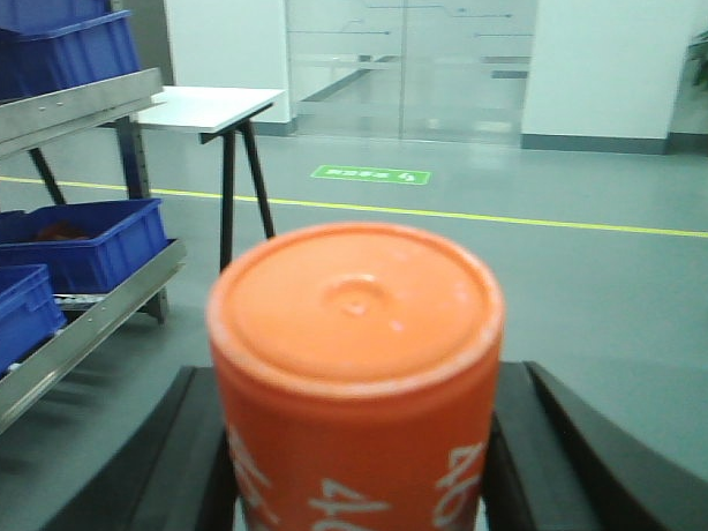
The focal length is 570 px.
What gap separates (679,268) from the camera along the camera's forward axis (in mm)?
2422

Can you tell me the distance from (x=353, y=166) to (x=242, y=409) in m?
3.79

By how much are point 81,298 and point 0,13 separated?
708 mm

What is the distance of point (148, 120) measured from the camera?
183.9 centimetres

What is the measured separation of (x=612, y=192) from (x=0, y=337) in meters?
3.07

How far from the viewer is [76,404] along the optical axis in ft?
5.64

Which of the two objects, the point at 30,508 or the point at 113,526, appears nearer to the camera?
the point at 113,526

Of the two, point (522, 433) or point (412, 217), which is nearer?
point (522, 433)

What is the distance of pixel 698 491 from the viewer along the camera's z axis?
0.241 ft

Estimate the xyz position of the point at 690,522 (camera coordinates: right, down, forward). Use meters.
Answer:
(0.038, 0.029, 0.066)

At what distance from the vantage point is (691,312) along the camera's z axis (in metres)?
2.12

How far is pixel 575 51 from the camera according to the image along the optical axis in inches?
149.75

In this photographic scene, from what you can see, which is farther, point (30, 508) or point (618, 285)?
point (618, 285)

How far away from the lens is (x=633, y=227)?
9.225ft

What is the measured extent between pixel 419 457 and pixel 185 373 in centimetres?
4.7

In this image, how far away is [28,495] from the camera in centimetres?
142.4

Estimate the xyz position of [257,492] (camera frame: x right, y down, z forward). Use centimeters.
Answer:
(-1.5, 3.4, 8.8)
